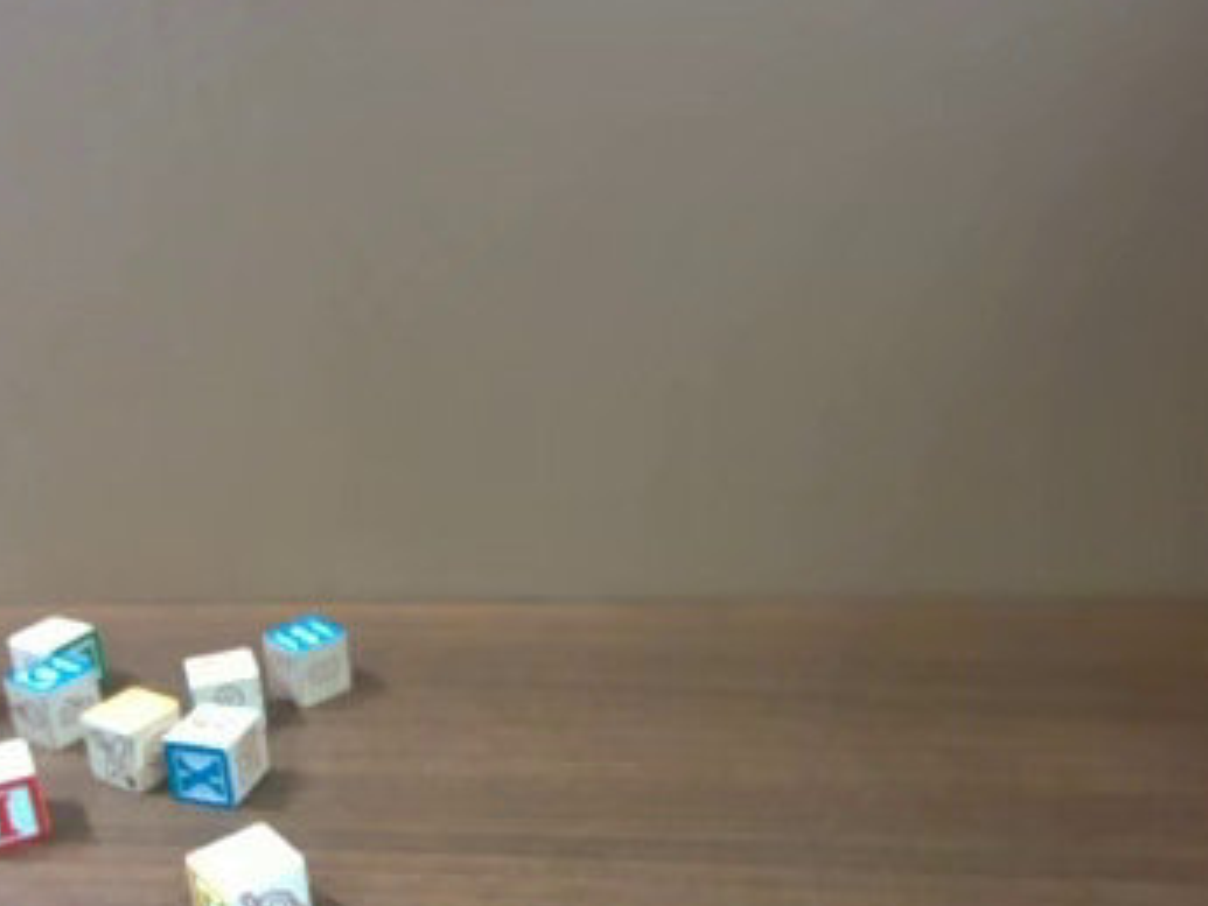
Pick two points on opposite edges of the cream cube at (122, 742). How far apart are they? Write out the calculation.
True size ~ 3.9 cm
Opposite edges: (113, 782), (136, 690)
Apparent size = sqrt((136 - 113)**2 + (782 - 690)**2) = 95 px
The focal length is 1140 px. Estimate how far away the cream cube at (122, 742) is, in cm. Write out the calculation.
Distance from the camera = focal length * true size / apparent size = 1140 * 3.9 / 95 = 46.8 cm
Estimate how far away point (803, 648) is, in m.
0.574
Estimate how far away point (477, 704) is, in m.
0.532
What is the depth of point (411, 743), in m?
0.504
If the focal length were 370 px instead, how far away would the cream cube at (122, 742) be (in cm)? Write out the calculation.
Distance from the camera = focal length * true size / apparent size = 370 * 3.9 / 95 = 15.2 cm
